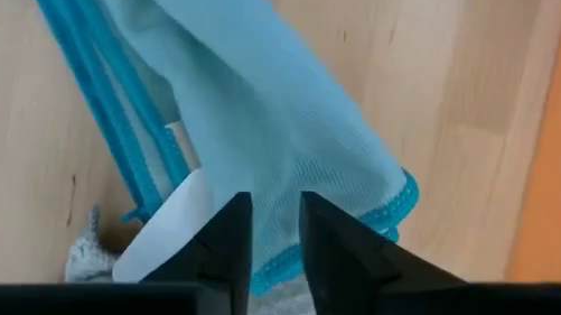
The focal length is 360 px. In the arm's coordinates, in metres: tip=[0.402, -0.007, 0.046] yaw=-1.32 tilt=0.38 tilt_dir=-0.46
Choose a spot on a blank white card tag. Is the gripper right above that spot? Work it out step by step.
Blank white card tag: pixel (185, 213)
Going straight down, the gripper lands at: (233, 182)
Gap right in the image ~ -0.024 m
Gap up in the image ~ -0.007 m
Image right, in the arm's axes = (cos(yaw), sin(yaw)) = (cos(-1.32), sin(-1.32)) = (0.248, -0.969)
Image up, in the arm's axes = (-sin(yaw), cos(yaw)) = (0.969, 0.248)
Move = gap right * image right + gap up * image up = -0.024 * (0.248, -0.969) + (-0.007) * (0.969, 0.248) = (-0.013, 0.022) m
Goal = tip + move = (0.402, -0.007) + (-0.013, 0.022) = (0.389, 0.015) m
Distance to move = sqrt((-0.013)**2 + 0.022**2) = 0.026 m
Lined up (within 0.02 m)? 0.026 >= 0.02, so no
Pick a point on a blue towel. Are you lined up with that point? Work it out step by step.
Blue towel: pixel (185, 53)
Going straight down, the gripper lands at: (233, 182)
Gap right in the image ~ -0.022 m
Gap up in the image ~ 0.052 m
Image right, in the arm's axes = (cos(yaw), sin(yaw)) = (cos(-1.32), sin(-1.32)) = (0.248, -0.969)
Image up, in the arm's axes = (-sin(yaw), cos(yaw)) = (0.969, 0.248)
Move = gap right * image right + gap up * image up = -0.022 * (0.248, -0.969) + 0.052 * (0.969, 0.248) = (0.045, 0.034) m
Goal = tip + move = (0.402, -0.007) + (0.045, 0.034) = (0.447, 0.027) m
Distance to move = sqrt(0.045**2 + 0.034**2) = 0.056 m
Lined up (within 0.02 m)? 0.056 >= 0.02, so no
